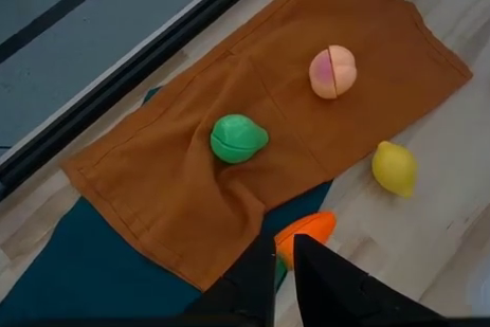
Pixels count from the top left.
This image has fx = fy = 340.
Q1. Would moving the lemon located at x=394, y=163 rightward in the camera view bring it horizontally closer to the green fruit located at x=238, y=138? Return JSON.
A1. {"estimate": "no"}

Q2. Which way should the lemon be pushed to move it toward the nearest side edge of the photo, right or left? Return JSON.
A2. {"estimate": "right"}

